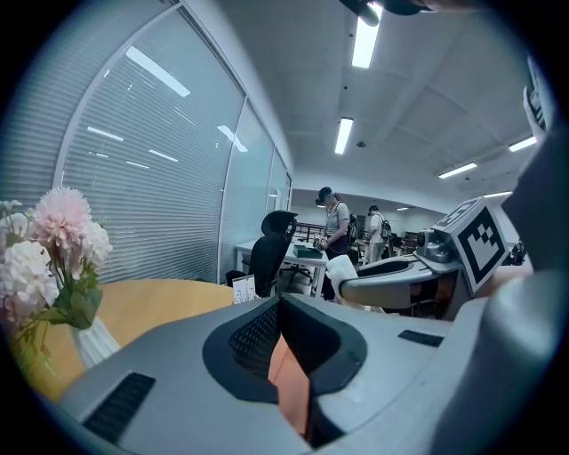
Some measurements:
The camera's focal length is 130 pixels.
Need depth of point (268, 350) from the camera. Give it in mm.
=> Approx. 77 mm.
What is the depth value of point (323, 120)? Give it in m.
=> Approx. 2.754 m.
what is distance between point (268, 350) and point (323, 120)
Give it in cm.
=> Approx. 396.2 cm.
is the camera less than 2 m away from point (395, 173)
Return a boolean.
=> False
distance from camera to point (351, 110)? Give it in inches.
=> Approx. 93.9 in.
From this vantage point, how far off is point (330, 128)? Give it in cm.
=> Approx. 297.2 cm.
